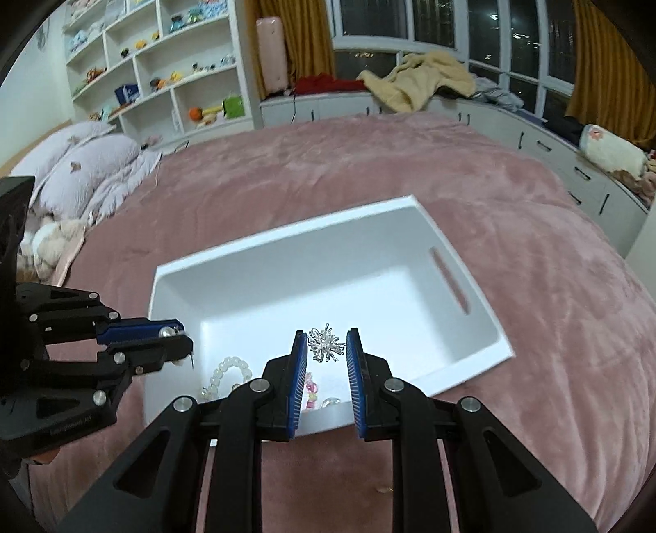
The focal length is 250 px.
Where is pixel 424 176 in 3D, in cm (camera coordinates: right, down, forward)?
(17.9, -17.9, 42.5)

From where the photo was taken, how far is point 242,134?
0.959 meters

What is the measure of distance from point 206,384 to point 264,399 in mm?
230

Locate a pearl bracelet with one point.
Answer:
(230, 369)

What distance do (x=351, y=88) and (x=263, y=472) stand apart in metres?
1.765

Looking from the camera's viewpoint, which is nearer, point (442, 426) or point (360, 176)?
point (442, 426)

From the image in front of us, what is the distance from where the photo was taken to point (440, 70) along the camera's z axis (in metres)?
1.281

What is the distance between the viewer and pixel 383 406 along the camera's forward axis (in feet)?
0.241

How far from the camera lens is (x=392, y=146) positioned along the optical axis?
0.644m

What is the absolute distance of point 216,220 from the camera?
0.414 meters

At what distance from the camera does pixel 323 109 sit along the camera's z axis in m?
1.324

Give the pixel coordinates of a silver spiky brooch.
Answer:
(325, 343)

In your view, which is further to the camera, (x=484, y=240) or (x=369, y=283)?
(x=484, y=240)

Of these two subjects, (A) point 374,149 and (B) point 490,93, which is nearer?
(A) point 374,149

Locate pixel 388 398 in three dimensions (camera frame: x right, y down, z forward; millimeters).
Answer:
(20, 42, 75)

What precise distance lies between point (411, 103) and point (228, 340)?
1.636 metres

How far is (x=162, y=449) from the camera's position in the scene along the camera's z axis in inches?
1.90

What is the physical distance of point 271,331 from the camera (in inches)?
11.25

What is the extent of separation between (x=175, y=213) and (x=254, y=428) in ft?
1.703
